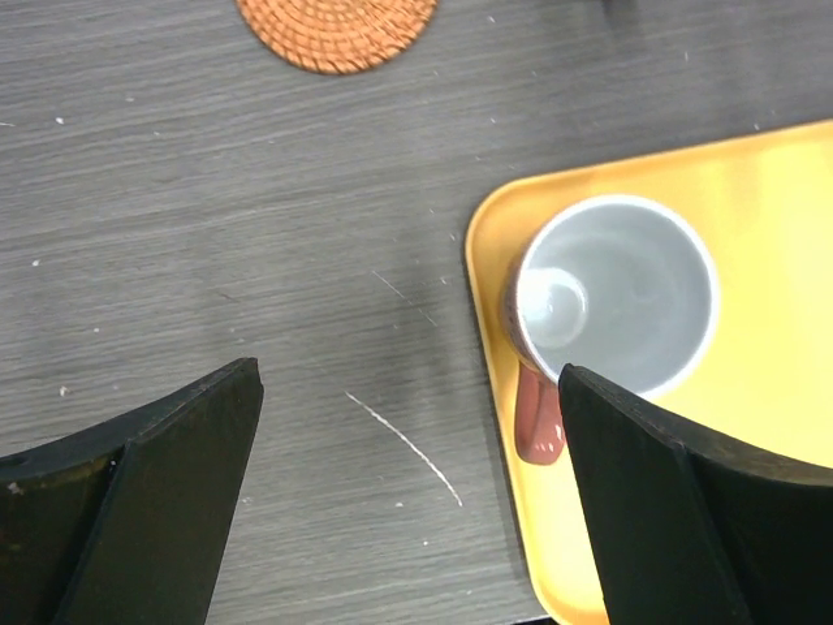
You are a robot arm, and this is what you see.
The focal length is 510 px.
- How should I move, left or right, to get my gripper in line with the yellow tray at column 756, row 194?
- Right.
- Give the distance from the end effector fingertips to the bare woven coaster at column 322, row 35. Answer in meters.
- ~0.19 m.
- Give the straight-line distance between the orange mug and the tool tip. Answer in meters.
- ~0.12 m.
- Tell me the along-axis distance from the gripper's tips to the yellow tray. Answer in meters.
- ~0.13 m.
